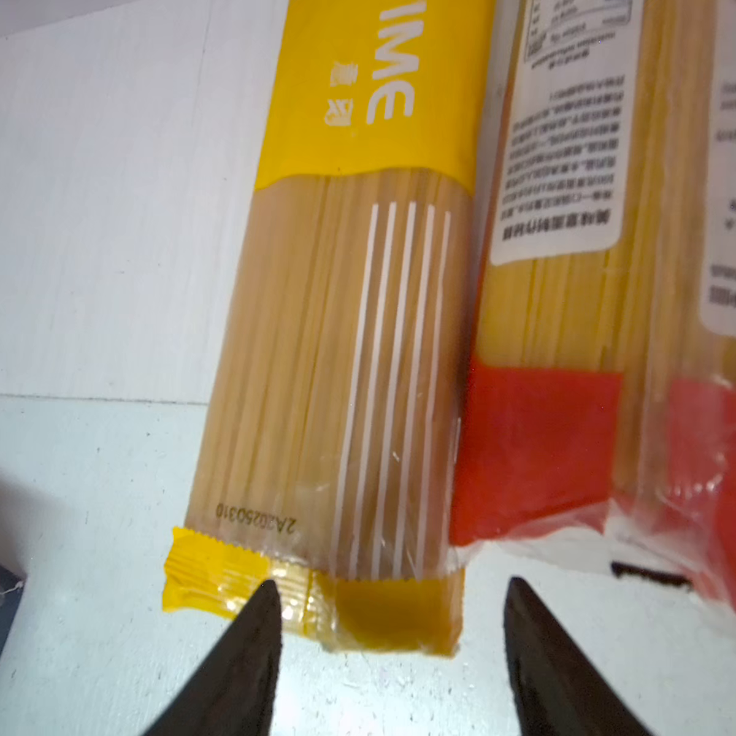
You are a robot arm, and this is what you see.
1. In which lateral direction, left or right, does the red-ended bag @ [539, 446] sit relative to the gripper?
right
2. Give the up/down error between the gripper's forward axis and the red-ended bag @ [539, 446], measured in the wrist camera view.
2.8 centimeters up
3. How far should I advance the hand so its fingertips are level with the red-ended bag @ [539, 446]?
1.7 centimeters
